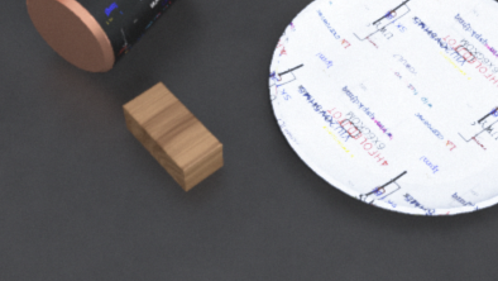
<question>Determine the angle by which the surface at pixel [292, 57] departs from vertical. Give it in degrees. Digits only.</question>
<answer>69</answer>
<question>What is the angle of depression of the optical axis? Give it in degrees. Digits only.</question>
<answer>57</answer>
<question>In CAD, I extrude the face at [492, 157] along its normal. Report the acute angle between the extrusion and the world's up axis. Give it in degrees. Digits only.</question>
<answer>3</answer>
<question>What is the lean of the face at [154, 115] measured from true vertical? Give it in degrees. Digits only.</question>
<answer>90</answer>
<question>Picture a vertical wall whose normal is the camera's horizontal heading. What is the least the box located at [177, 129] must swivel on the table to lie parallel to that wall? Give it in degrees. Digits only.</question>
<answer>50</answer>
